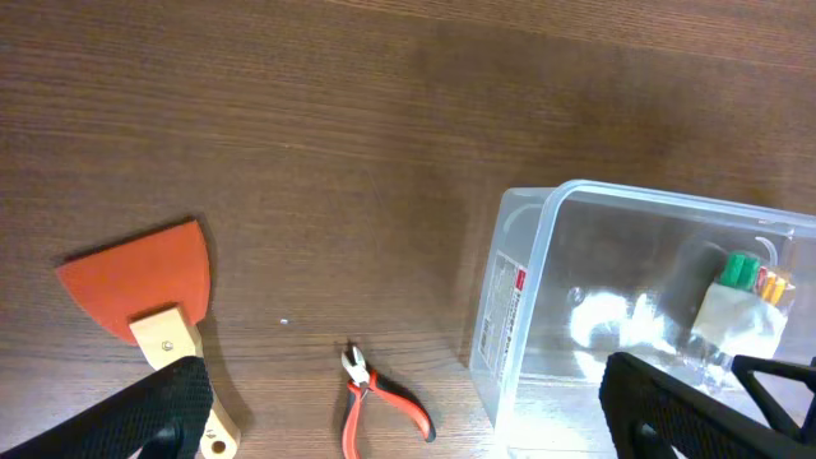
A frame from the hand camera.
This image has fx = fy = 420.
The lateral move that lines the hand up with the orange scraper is 0.191m left.
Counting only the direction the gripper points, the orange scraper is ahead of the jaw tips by 0.172m.
